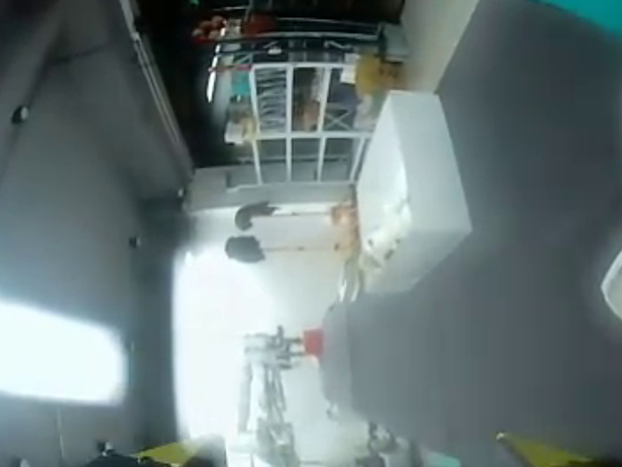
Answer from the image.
Q1. So how far away from us is the surface at (264, 255) in this picture, in feet?
A1. ~16.7 ft

Q2. 10 ft — is the surface at (250, 344) closer than that to the camera?
A2. yes

Q3. How far is the surface at (113, 165) from me, looking through this camera, in feet?
A3. ~14.2 ft

Q4. Would you say the surface at (110, 170) lies more than 30 ft from where the camera is?
A4. no

Q5. At what distance from the camera does the surface at (575, 413) appear, in feet?
A5. ~0.9 ft

Q6. Please tell me the depth of the surface at (142, 391) as seen from the camera. Answer in feet.
A6. ~14.1 ft

Q7. Taking depth into account, what's the distance between the surface at (575, 413) and the surface at (110, 170), in feet?
A7. ~16.4 ft

Q8. Can you tell how far the surface at (311, 322) is from the camera, in feet?
A8. ~15.5 ft

